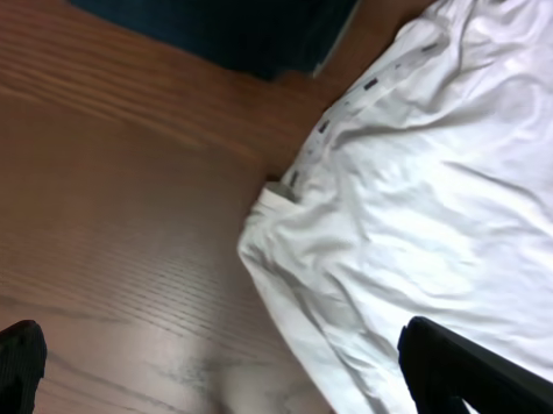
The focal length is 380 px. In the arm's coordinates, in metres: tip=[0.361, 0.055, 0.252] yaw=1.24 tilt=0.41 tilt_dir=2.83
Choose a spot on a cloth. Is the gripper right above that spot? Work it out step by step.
Cloth: pixel (423, 218)
Going straight down, the gripper lands at: (223, 228)
Offset right in the picture: about 0.186 m
Offset up in the picture: about 0.012 m
Picture right, in the arm's axes = (cos(yaw), sin(yaw)) = (cos(1.24), sin(1.24)) = (0.325, 0.946)
Picture up, in the arm's axes = (-sin(yaw), cos(yaw)) = (-0.946, 0.325)
Move = offset right * picture right + offset up * picture up = 0.186 * (0.325, 0.946) + 0.012 * (-0.946, 0.325) = (0.049, 0.180) m
Target = tip + move = (0.361, 0.055) + (0.049, 0.180) = (0.410, 0.235) m
Length of the move = sqrt(0.049^2 + 0.180^2) = 0.187 m
Lined up (within 0.02 m)? 0.187 >= 0.02, so no
